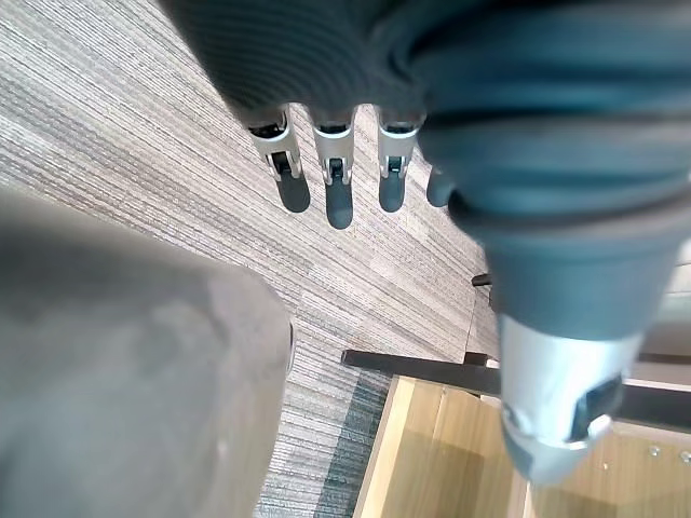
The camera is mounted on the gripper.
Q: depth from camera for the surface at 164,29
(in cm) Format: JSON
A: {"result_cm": 38}
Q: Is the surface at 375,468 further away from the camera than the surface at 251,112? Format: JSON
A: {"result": true}
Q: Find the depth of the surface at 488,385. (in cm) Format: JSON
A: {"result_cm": 29}
